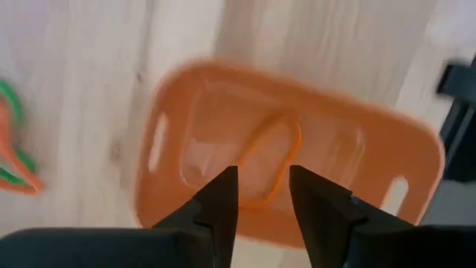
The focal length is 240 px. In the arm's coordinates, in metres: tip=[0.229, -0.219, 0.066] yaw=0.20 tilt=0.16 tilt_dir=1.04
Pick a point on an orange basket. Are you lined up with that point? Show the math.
Orange basket: pixel (350, 160)
Where the gripper would land: (244, 140)
Gap right in the picture ≈ 0.080 m
Gap up in the picture ≈ -0.016 m
Picture right, in the arm's axes = (cos(yaw), sin(yaw)) = (cos(0.20), sin(0.20)) = (0.980, 0.199)
Picture up, in the arm's axes = (-sin(yaw), cos(yaw)) = (-0.199, 0.980)
Move = gap right × picture right + gap up × picture up = 0.080 × (0.980, 0.199) + (-0.016) × (-0.199, 0.980) = (0.082, 0.000) m
Target = tip + move = (0.229, -0.219) + (0.082, 0.000) = (0.311, -0.219) m
Length of the move = √(0.082² + 0.000²) = 0.082 m
Lined up (within 0.02 m)? 0.082 ≥ 0.02, so no
